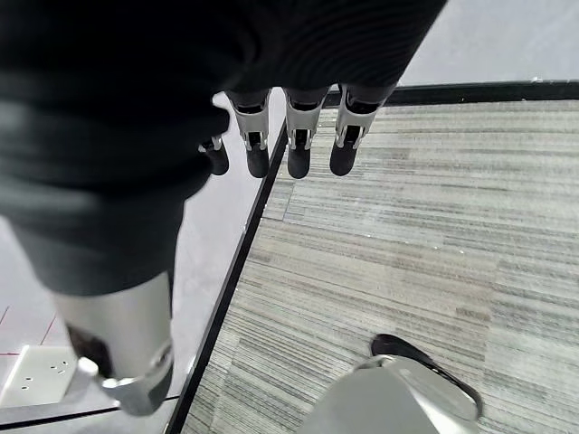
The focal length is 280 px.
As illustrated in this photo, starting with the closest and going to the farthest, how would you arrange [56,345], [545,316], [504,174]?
[56,345] < [545,316] < [504,174]

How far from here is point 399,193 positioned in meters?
0.683

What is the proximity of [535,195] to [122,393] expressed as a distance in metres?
0.749

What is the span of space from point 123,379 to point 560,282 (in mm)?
687

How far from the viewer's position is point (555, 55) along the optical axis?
1.728ft

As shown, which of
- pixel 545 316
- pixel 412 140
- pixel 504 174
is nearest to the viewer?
pixel 545 316

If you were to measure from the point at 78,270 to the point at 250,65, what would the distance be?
65 mm

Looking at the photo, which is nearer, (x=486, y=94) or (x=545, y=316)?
(x=545, y=316)

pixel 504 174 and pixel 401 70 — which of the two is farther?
pixel 504 174

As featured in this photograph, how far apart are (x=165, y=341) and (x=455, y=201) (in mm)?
688

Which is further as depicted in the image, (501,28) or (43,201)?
(501,28)

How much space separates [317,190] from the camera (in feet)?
2.595

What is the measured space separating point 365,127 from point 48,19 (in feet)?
0.396

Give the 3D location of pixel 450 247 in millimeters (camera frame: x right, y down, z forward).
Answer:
(362, 34, 591)

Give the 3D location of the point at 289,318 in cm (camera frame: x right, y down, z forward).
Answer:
(3.5, 20.9, 67.5)

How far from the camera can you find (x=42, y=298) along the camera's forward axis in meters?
0.387

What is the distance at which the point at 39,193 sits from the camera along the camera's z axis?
5.6cm

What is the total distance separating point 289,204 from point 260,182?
0.356ft

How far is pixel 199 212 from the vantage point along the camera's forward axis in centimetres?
60.9

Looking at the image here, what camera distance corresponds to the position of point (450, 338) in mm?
529

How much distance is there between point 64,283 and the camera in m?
0.067

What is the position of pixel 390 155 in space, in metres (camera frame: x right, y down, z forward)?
(0.297, -0.193, 0.734)

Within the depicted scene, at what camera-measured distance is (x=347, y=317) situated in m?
0.618
